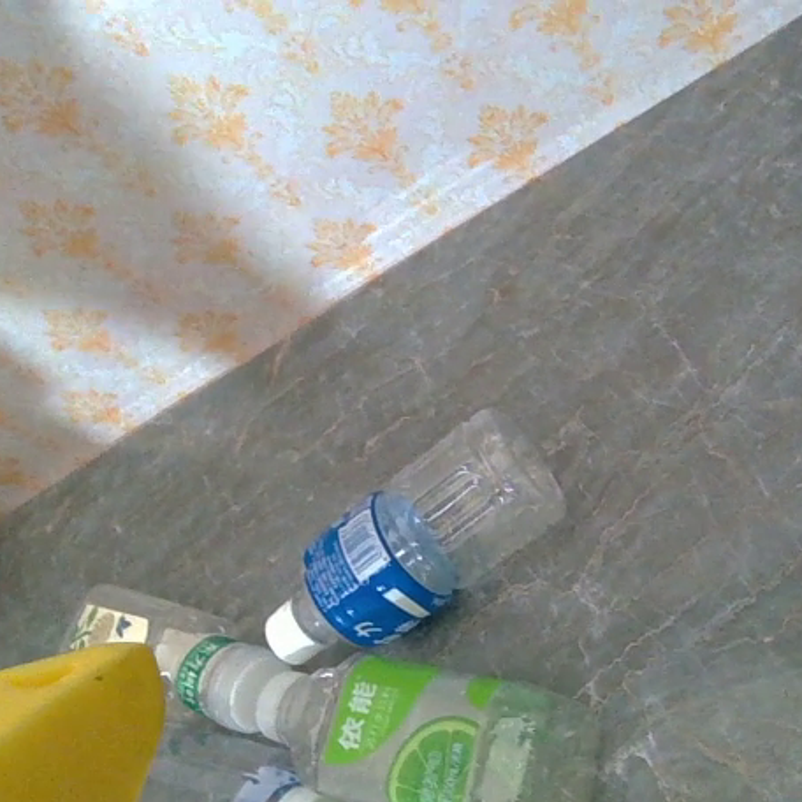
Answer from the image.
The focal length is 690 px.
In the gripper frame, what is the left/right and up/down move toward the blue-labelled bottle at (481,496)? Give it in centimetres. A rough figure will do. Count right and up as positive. [-1, -9]
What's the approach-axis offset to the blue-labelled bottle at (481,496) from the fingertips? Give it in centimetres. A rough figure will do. 19
